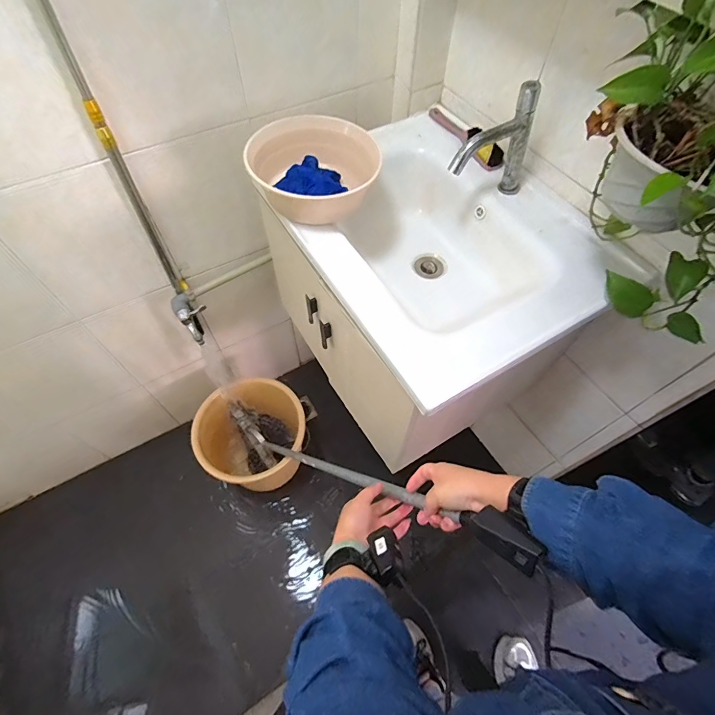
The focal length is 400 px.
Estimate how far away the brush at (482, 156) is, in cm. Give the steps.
Opposite edges: (434, 106), (499, 168)
True size across the view ≈ 19.2 cm
Apparent size = √((499 − 434)² + (168 − 106)²) = 90 px
Distance = focal length × true size / apparent size = 400 × 19.2 / 90 = 85.3 cm
